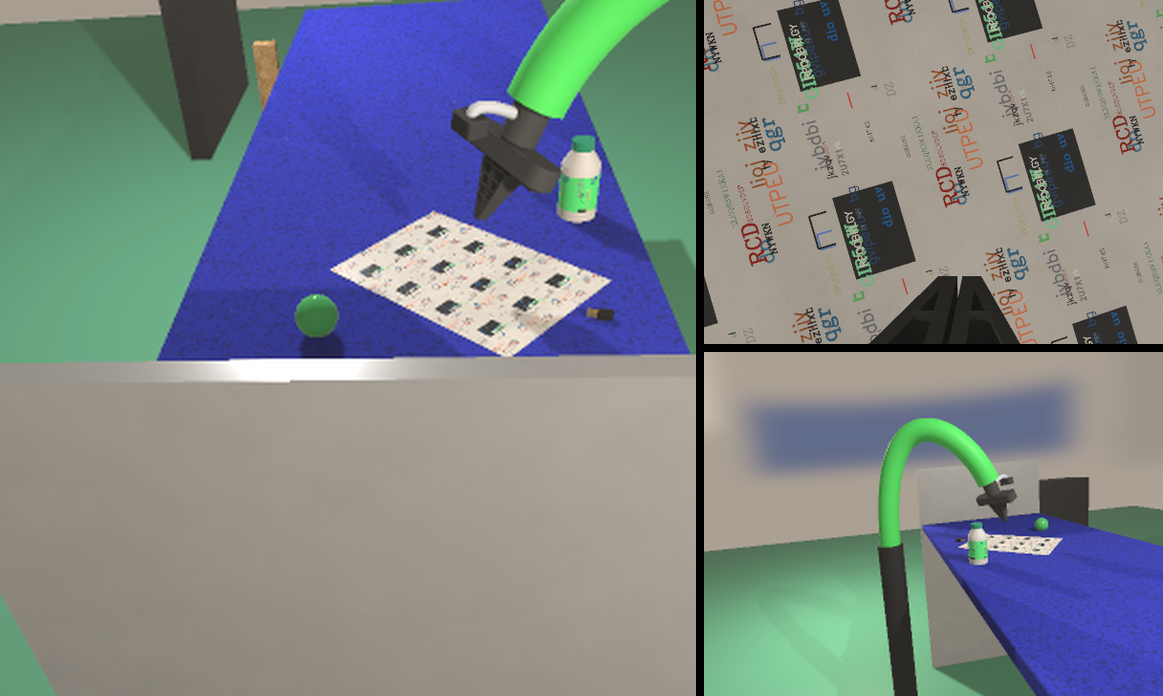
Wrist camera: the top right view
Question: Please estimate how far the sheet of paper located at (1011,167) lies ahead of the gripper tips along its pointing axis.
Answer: 8.8 centimetres

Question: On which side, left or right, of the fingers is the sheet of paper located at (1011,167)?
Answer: Right

